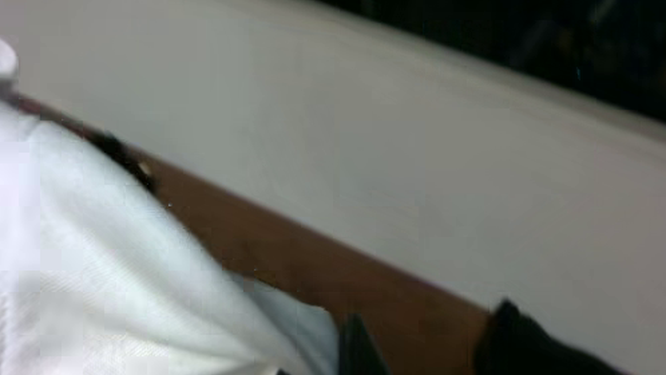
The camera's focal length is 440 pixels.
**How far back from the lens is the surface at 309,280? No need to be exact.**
28 inches

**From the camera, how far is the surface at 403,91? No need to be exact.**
24 inches

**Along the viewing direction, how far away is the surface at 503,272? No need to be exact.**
28 inches

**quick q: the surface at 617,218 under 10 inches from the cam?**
no

